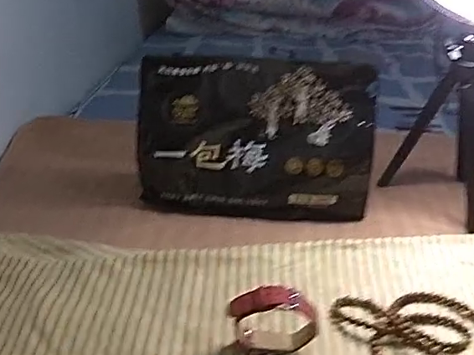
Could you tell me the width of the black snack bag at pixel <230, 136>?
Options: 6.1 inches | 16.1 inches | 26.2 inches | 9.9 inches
6.1 inches
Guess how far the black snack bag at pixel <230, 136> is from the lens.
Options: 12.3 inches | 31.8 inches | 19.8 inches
19.8 inches
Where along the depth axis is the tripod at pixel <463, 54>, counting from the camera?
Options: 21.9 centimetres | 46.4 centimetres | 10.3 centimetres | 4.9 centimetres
46.4 centimetres
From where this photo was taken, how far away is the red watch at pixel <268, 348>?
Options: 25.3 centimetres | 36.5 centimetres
36.5 centimetres
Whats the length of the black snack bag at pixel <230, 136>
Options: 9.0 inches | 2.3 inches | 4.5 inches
9.0 inches
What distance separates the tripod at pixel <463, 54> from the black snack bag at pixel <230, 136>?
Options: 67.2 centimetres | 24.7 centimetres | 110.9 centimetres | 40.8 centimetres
24.7 centimetres
